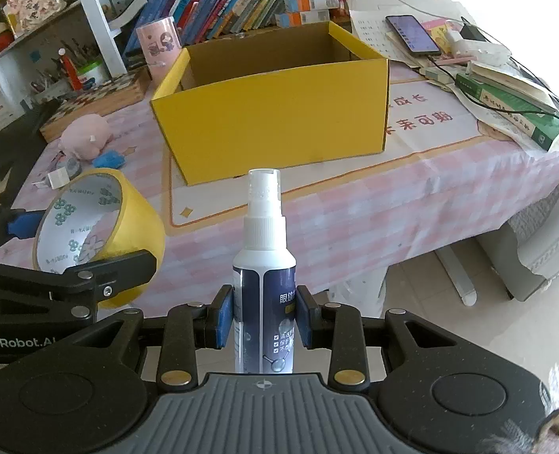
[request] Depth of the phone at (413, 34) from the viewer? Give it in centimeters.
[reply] That's 49.0 cm.
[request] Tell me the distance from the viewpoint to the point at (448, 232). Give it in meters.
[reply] 0.397 m.
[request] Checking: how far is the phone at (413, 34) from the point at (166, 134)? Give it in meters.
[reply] Somewhere around 0.560 m.
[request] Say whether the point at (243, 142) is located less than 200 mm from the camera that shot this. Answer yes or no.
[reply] no
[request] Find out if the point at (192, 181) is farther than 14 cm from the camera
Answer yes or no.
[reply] yes
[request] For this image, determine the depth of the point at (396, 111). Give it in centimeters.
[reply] 38.9 cm or so.
